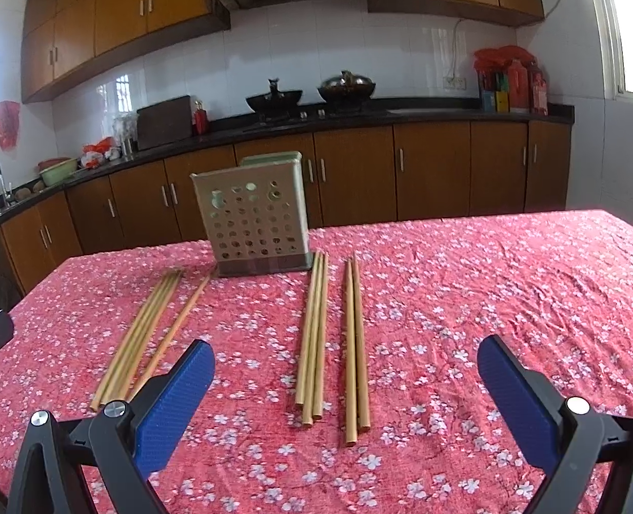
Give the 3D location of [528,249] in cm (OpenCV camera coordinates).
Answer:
(30.6, -0.9, 38.6)

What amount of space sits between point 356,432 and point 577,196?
204.0 centimetres

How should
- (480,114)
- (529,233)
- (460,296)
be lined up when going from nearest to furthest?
(460,296), (529,233), (480,114)

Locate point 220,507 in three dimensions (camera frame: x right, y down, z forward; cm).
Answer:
(-6.5, 15.7, 14.7)

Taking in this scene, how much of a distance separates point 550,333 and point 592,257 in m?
0.226

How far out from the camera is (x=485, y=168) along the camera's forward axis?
4.797 feet

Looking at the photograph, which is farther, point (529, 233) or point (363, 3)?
point (363, 3)

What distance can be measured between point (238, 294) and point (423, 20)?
2.151 metres

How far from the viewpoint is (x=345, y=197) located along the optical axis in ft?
5.026

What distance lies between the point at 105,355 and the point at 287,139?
1.296m

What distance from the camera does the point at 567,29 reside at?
105.6 centimetres

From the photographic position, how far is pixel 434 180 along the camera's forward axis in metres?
1.496

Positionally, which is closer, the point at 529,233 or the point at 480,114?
the point at 529,233

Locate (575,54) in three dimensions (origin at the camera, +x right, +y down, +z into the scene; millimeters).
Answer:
(1475, -1195, 1076)

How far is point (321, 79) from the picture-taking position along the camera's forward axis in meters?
1.766

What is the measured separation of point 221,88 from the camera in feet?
5.805

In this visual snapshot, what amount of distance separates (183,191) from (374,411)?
153.0 cm

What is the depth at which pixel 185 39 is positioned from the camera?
62.19 inches

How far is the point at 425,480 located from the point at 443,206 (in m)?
1.587

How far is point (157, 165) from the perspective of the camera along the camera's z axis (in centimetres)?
141.8

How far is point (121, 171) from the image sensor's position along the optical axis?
1.418 m

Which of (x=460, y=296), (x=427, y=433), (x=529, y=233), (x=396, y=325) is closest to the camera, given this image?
(x=427, y=433)
